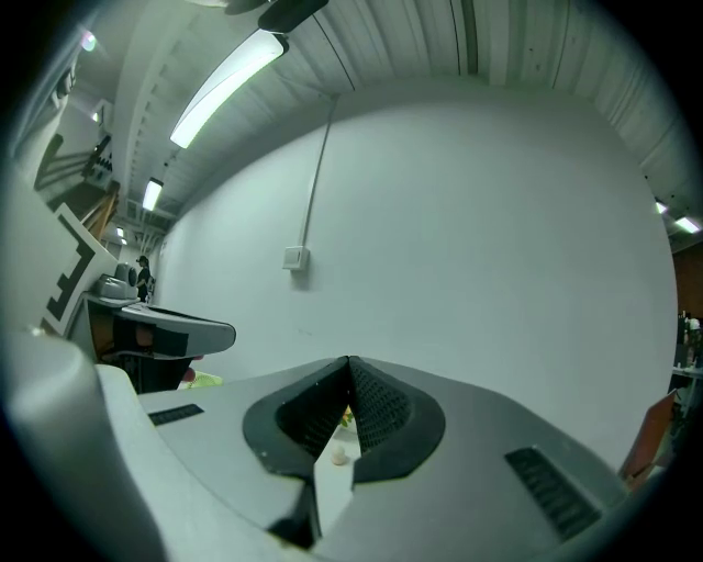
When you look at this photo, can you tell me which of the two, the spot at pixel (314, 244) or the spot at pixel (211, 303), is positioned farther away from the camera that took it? The spot at pixel (211, 303)
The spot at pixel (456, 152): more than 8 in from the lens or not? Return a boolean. True
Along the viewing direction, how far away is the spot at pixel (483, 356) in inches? Roughly 13.2 in
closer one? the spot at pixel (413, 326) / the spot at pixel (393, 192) The spot at pixel (413, 326)
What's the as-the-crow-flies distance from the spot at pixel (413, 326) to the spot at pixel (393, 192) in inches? Roughly 16.9 in
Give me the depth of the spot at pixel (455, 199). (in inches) Roughly 16.9 in
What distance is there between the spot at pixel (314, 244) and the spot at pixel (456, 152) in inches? Roughly 24.4 in
